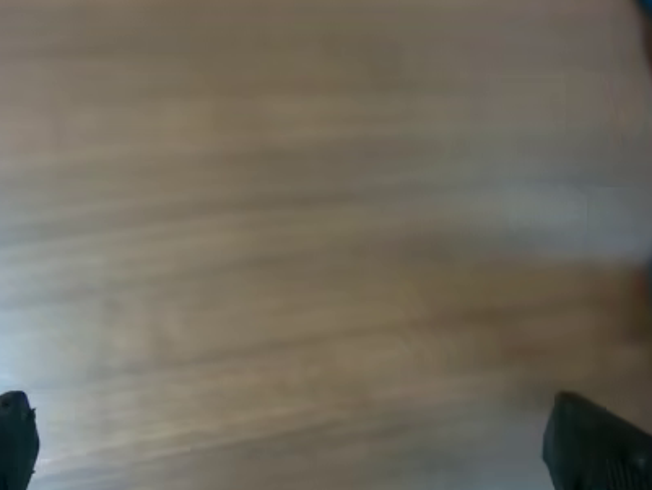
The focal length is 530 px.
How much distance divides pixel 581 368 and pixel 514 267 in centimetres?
8.9

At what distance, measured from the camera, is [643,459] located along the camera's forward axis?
0.240 feet

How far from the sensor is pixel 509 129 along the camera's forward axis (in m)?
0.457

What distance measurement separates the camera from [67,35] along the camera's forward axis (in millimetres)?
382

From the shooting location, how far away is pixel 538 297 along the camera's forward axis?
419mm

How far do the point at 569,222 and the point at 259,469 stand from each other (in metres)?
0.312

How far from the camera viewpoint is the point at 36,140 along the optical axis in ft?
1.165

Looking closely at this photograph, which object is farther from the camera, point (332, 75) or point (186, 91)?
point (332, 75)

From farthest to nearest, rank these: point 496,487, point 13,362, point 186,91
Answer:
1. point 186,91
2. point 496,487
3. point 13,362

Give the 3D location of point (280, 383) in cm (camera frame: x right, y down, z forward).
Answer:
(-3.1, 9.2, 35.2)

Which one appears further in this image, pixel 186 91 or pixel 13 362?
pixel 186 91

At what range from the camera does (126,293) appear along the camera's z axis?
343 millimetres

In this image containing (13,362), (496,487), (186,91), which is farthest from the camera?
(186,91)

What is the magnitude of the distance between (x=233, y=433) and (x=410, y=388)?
4.93 inches

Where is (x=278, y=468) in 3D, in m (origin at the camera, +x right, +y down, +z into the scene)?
(-0.031, 0.142, 0.338)

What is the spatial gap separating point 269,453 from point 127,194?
0.198 metres

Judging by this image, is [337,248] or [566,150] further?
[566,150]

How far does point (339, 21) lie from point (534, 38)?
18.8 centimetres

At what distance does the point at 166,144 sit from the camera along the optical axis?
0.378 metres

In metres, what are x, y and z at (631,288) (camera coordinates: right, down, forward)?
(0.248, 0.035, 0.442)

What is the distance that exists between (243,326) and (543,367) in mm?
226

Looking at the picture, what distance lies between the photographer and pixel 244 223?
14.81 inches

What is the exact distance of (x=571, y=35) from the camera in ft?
1.658
